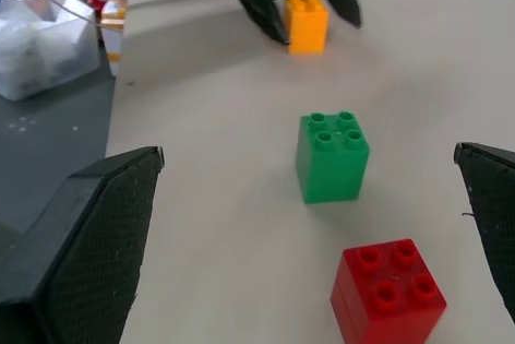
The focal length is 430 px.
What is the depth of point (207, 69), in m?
0.335
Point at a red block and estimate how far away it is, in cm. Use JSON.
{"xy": [388, 305], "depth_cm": 15.0}
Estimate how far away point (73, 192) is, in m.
0.072
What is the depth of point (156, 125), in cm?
27.8
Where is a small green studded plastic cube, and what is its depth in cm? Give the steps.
Pixel: (333, 146)
Edges: (331, 115), (334, 200)
Size in pixels = √((334 - 331)² + (200 - 115)²) = 85 px
Actual size ≈ 4.6 cm
Distance from the camera = focal length × actual size / size in pixels = 430 × 4.6 / 85 = 23.3 cm
